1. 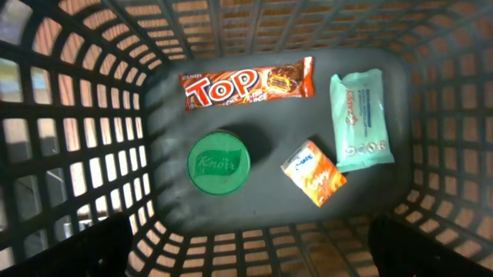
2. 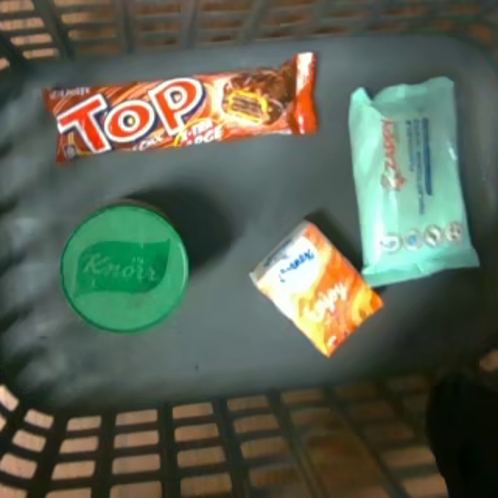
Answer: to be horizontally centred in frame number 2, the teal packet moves left.
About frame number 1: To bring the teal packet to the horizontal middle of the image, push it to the left.
